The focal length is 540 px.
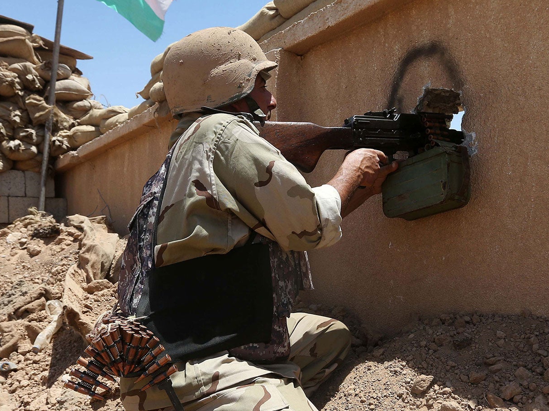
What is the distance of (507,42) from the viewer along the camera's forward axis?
7.12 feet

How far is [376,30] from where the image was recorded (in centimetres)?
274

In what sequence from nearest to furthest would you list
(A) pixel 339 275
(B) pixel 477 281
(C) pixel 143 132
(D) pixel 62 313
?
(B) pixel 477 281 < (A) pixel 339 275 < (D) pixel 62 313 < (C) pixel 143 132

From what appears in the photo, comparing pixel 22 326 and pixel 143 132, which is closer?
pixel 22 326

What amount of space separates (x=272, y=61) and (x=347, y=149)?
0.88 m

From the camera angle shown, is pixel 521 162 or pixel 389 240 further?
pixel 389 240

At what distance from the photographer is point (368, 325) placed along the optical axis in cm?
257

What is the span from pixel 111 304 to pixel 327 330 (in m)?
1.83

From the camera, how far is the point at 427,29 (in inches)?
97.8

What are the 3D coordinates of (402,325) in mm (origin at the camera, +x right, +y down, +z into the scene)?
(573, 544, 2417)

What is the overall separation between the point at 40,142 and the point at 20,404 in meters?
4.56

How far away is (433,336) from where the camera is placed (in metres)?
2.10

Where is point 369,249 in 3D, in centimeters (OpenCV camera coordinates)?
(46, 22, 263)

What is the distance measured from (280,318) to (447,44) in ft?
4.58

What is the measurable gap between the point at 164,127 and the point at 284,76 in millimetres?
1727

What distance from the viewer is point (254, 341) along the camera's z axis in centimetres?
181

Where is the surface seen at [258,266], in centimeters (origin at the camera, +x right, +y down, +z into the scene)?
(-6, 22, 186)

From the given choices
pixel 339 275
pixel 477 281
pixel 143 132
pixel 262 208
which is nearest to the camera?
pixel 262 208

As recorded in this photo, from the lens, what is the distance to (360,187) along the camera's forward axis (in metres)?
2.13

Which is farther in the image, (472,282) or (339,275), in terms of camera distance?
(339,275)

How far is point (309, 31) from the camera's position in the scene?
117 inches

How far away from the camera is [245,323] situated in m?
1.81

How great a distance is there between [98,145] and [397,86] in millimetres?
4012
